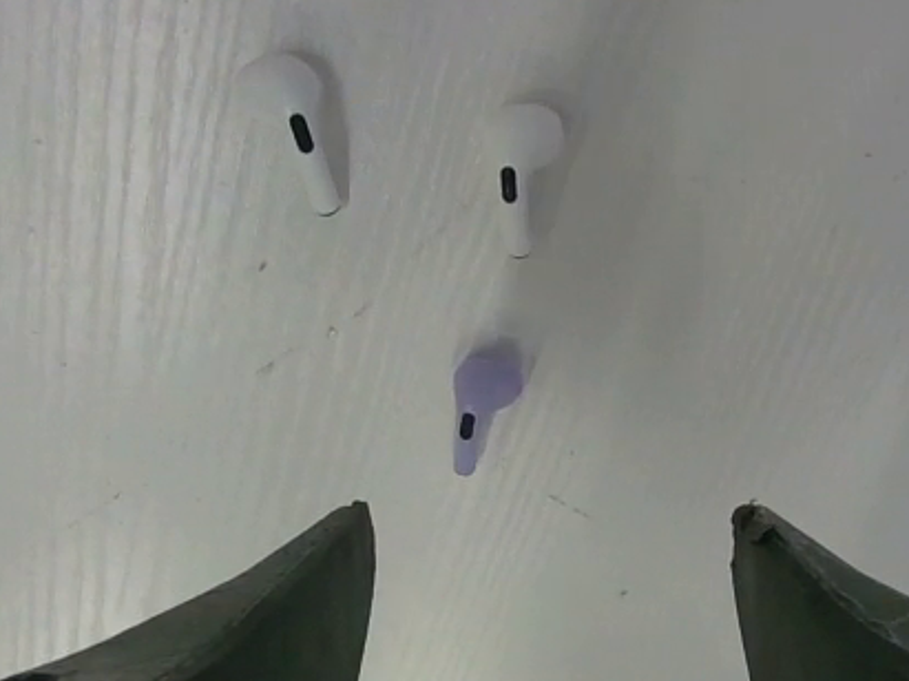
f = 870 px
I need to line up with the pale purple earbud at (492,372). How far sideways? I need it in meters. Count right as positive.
-0.015
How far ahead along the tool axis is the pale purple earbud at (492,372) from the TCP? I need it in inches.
2.3
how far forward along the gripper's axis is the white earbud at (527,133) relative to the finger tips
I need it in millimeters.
80
